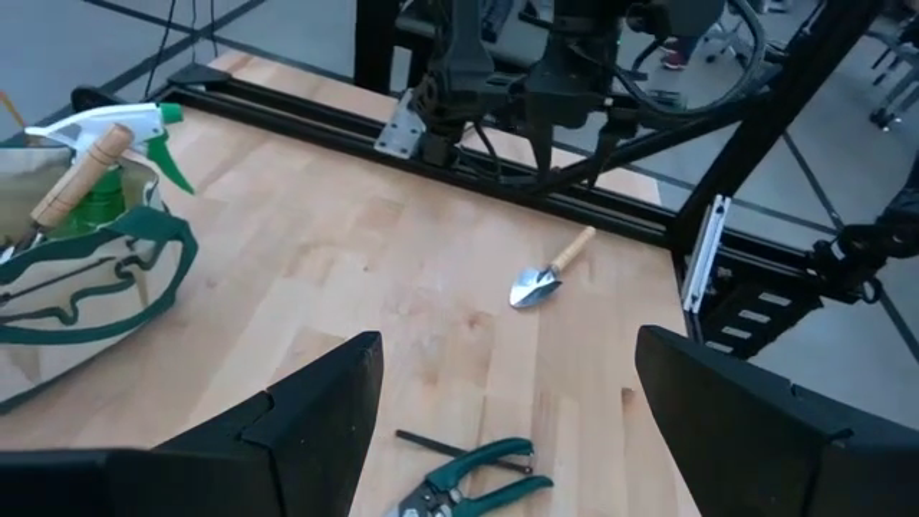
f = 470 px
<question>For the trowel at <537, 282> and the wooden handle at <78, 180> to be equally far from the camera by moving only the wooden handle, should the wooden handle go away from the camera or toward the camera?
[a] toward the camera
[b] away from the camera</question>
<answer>b</answer>
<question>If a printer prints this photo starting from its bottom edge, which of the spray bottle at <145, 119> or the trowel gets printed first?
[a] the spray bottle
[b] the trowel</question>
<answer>b</answer>
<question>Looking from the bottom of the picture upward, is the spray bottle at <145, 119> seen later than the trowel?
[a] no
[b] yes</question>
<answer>b</answer>
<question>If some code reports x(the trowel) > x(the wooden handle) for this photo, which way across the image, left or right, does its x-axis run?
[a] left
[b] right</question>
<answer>b</answer>
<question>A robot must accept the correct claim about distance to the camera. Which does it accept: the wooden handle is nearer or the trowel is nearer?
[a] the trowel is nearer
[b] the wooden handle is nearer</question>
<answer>b</answer>
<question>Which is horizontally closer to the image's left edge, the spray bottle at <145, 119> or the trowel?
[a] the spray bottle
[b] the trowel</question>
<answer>a</answer>
